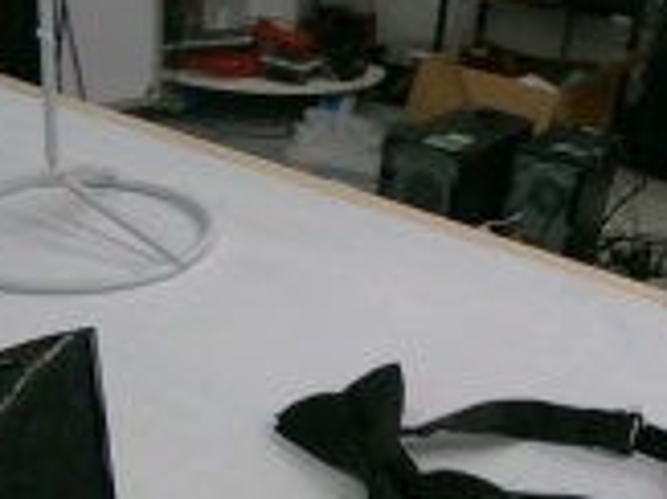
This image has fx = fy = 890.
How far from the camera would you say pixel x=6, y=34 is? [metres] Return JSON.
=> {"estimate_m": 1.48}
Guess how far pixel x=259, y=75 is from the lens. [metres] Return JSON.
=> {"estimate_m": 3.07}
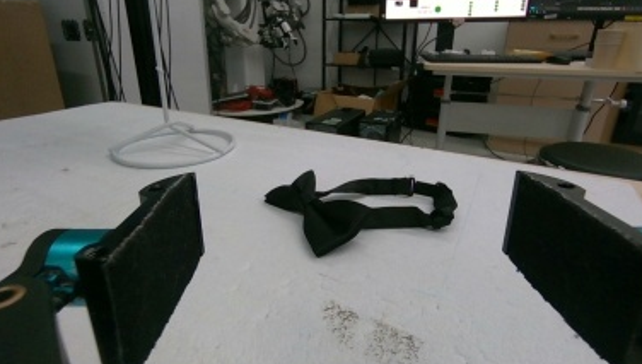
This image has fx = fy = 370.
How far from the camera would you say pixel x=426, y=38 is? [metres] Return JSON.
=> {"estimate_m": 3.11}
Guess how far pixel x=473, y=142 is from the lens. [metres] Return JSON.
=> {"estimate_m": 2.75}
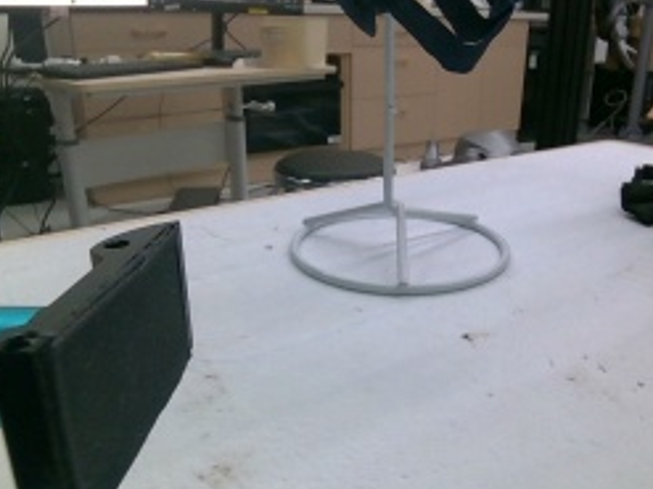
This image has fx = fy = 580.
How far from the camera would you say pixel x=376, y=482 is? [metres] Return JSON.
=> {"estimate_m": 0.18}
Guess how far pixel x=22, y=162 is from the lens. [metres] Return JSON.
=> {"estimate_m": 2.60}
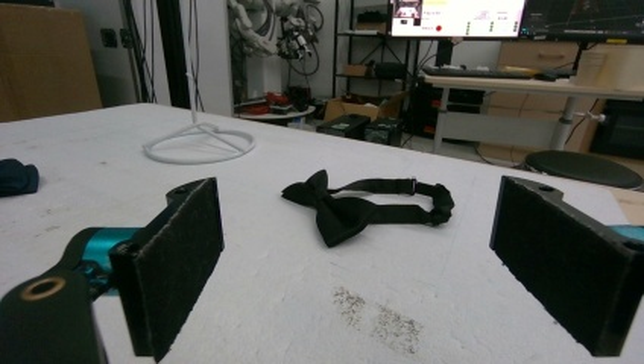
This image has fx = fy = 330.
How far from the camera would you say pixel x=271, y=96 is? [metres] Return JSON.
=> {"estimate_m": 3.11}
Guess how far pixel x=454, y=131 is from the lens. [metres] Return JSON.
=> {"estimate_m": 1.85}
